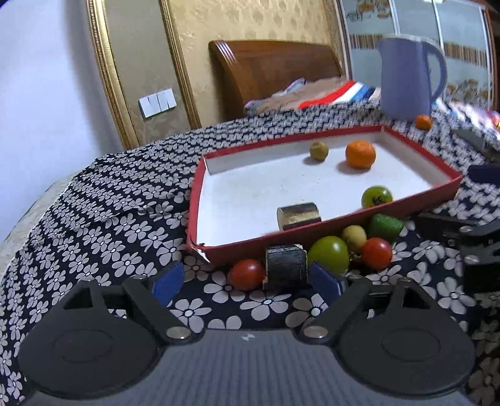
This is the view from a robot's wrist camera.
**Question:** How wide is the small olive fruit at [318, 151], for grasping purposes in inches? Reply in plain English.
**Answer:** The width of the small olive fruit at [318, 151] is 1.1 inches.

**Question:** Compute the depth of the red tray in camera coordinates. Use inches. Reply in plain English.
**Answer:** The estimated depth of the red tray from the camera is 7.5 inches.

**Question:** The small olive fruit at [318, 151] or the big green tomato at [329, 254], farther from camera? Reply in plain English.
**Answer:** Comparing the small olive fruit at [318, 151] with the big green tomato at [329, 254], the object at greater depth is the small olive fruit.

